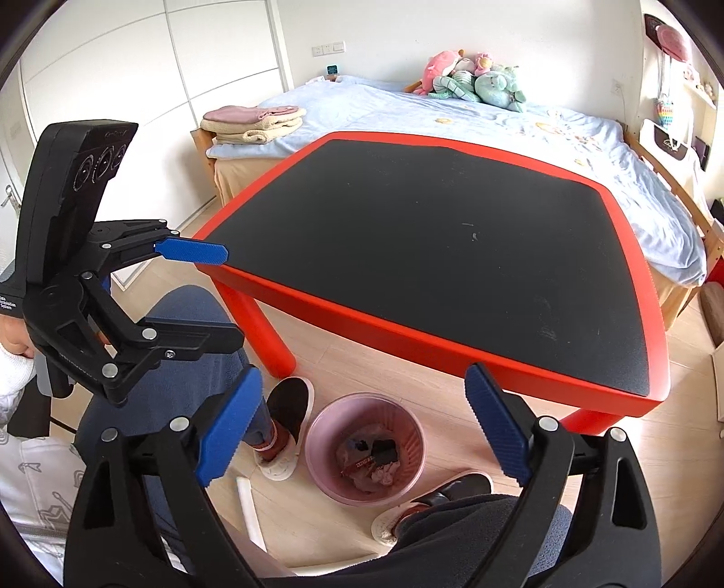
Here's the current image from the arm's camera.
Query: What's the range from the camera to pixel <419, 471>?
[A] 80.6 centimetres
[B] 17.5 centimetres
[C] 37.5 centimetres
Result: C
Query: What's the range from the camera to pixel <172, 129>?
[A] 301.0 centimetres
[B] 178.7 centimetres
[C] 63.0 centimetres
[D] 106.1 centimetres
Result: D
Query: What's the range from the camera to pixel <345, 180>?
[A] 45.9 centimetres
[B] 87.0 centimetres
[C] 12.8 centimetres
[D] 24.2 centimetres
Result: A
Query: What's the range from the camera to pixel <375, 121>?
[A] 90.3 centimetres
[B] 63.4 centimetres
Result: A
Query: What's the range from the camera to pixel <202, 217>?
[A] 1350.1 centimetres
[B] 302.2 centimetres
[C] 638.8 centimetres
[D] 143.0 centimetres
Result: D
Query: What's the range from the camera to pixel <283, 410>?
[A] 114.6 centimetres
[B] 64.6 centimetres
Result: B
